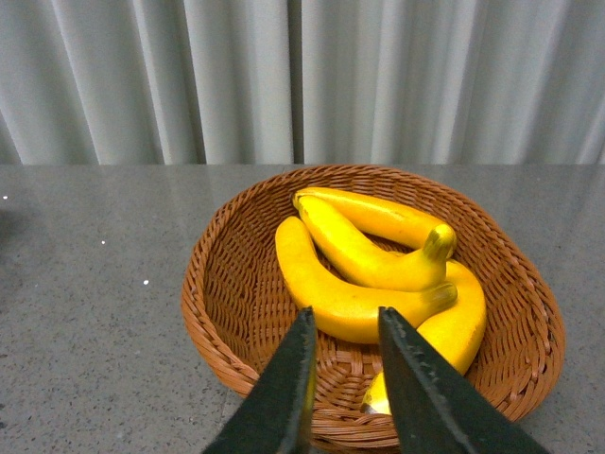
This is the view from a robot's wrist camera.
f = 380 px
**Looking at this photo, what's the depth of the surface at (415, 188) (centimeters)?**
42.1 centimeters.

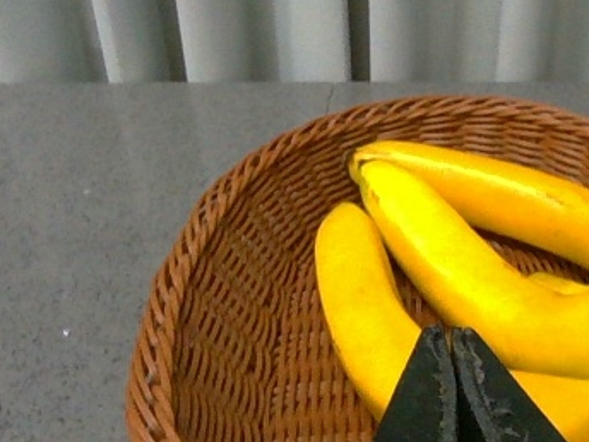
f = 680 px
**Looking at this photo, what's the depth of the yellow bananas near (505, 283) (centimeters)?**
29.2 centimeters.

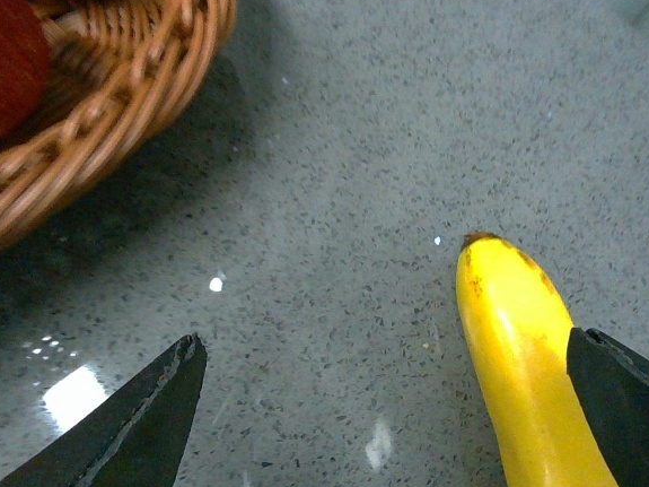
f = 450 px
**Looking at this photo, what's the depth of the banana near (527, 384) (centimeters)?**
14.6 centimeters.

